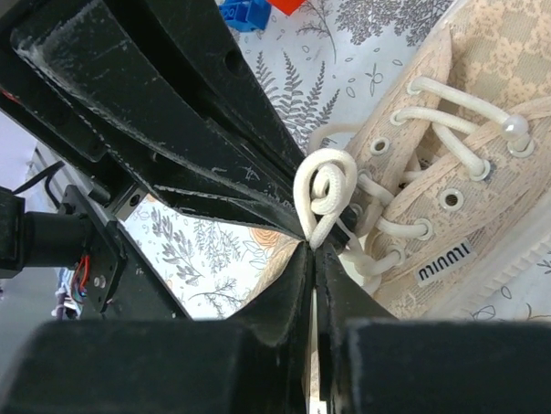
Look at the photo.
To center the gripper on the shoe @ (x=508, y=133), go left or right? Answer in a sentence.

For alignment with the shoe @ (x=508, y=133), the direction of travel is right.

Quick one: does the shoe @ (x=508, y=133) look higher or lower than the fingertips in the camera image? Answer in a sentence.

In the camera image, the shoe @ (x=508, y=133) appears higher than the fingertips.

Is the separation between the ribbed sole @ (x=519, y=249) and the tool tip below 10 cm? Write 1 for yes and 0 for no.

1

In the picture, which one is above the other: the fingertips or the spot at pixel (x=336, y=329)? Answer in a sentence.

In the picture, the fingertips are above the spot at pixel (x=336, y=329).

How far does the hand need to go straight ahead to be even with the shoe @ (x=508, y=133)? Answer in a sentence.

The forward offset of the shoe @ (x=508, y=133) from the gripper's fingertips along the gripper's axis is 26 mm.

